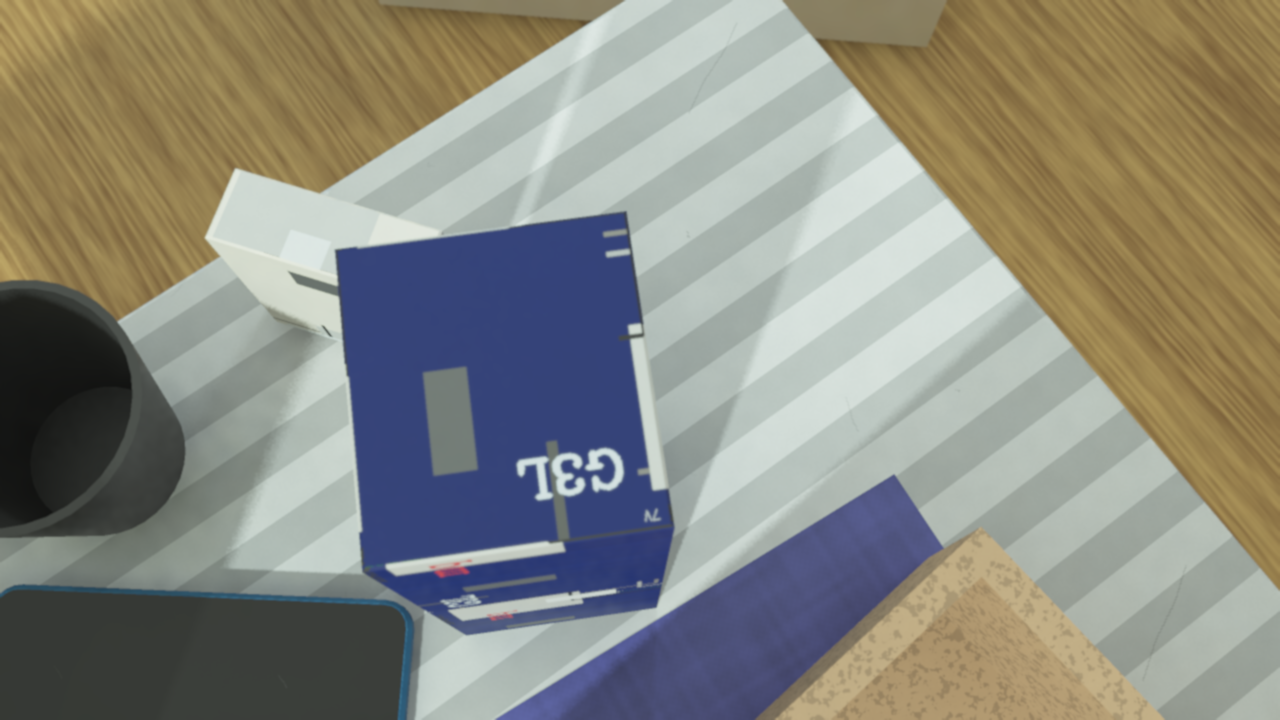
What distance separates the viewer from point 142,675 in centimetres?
45.8

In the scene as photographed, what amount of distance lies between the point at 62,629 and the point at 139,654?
0.096ft

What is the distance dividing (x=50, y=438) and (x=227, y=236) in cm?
13.0

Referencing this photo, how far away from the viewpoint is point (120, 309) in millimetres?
1361

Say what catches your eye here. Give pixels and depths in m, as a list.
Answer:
- box (505, 423): 0.294 m

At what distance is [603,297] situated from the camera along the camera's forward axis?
30.3 cm

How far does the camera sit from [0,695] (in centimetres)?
45.5

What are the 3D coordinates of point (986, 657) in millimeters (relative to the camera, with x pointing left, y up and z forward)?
(-123, -105, 463)

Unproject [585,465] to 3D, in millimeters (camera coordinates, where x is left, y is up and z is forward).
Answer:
(12, -24, 292)

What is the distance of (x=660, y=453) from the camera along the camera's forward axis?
29.3 centimetres

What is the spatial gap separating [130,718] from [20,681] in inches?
1.64

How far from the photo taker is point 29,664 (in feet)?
1.503

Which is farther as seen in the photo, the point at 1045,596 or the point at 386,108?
the point at 386,108

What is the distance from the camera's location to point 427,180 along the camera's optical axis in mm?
519

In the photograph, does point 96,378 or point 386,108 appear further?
point 386,108

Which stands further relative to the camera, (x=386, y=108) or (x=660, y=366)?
(x=386, y=108)

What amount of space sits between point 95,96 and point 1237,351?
4.096ft

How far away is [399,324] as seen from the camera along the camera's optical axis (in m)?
0.301
